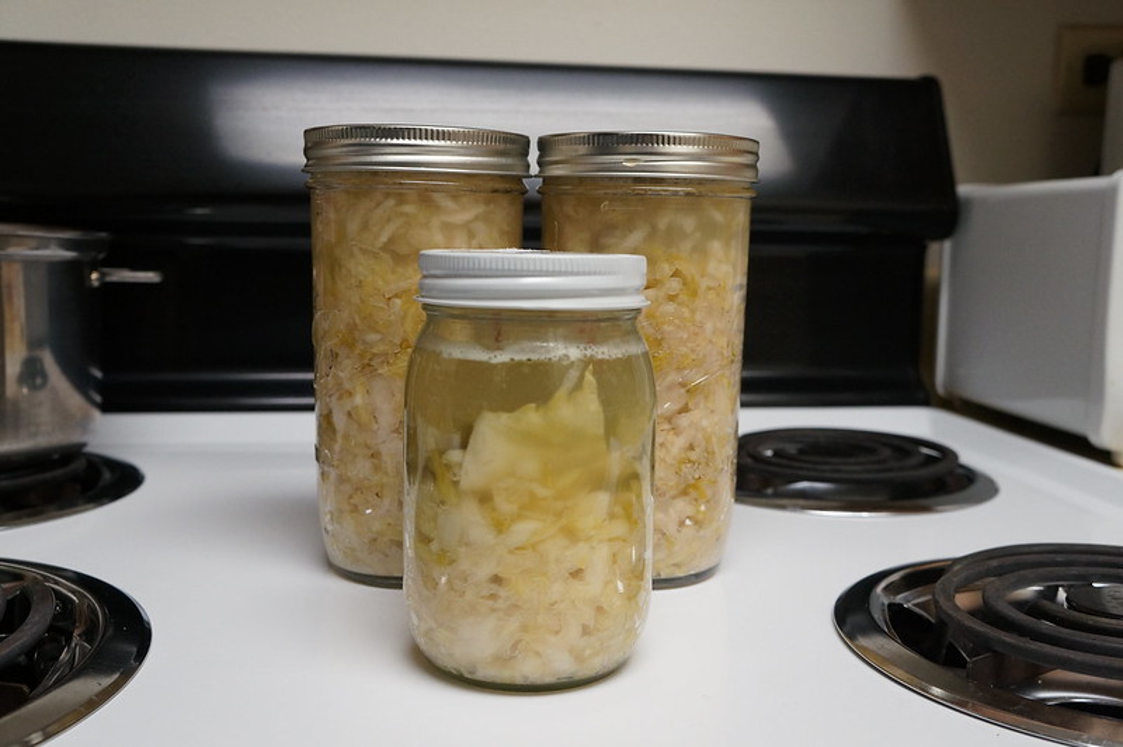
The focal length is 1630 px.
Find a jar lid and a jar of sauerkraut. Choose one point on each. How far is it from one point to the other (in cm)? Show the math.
Jar lid: at (532, 280), depth ~ 56.7 cm
Jar of sauerkraut: at (381, 306), depth ~ 67.2 cm
Gap across the image ~ 6.5 cm
Depth gap = 67.2 - 56.7 = 10.5 cm
Total distance = sqrt(gap across the image**2 + depth gap**2) = sqrt(6.5**2 + 10.5**2) = 12.3 cm
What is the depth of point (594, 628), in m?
0.590
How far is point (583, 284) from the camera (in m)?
0.571
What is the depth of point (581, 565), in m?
0.588
